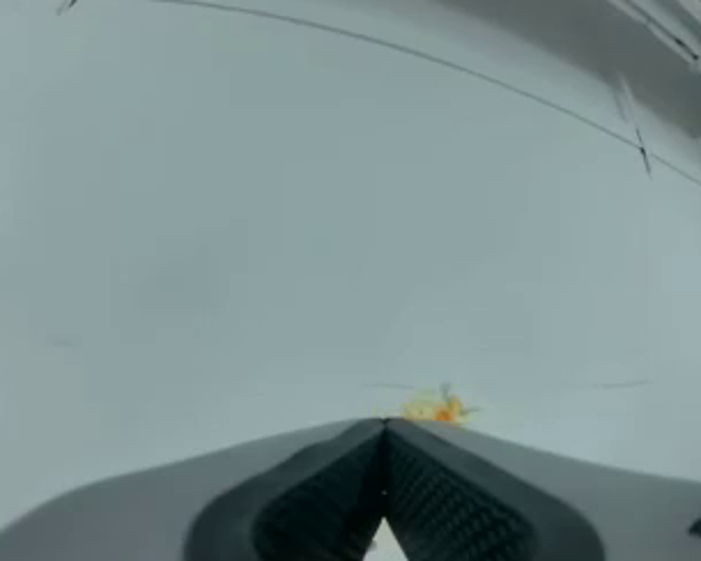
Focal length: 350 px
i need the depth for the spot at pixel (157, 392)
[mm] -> Maybe 644 millimetres.
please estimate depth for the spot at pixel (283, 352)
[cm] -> About 72.0 centimetres.
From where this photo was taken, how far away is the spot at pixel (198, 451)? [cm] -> Roughly 63.5 centimetres.
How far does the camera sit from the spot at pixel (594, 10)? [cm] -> The spot at pixel (594, 10) sits about 140.9 centimetres away.
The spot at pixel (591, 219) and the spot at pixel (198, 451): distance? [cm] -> Somewhere around 131.2 centimetres.
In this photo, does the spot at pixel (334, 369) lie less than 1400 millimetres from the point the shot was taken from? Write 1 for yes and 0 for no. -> 1
